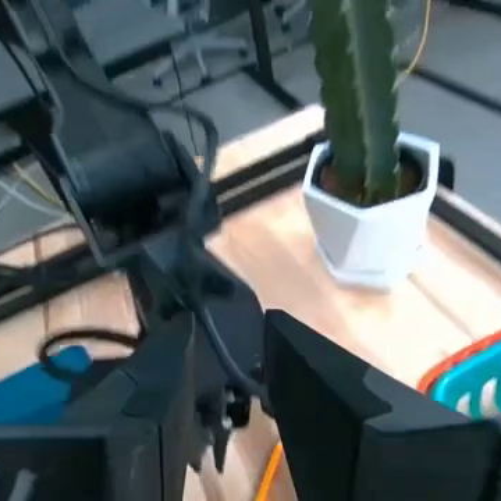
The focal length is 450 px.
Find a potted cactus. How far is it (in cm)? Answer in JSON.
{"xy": [365, 113], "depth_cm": 40.7}
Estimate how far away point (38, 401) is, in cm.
53.7
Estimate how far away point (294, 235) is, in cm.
63.8
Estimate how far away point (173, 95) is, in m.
3.135
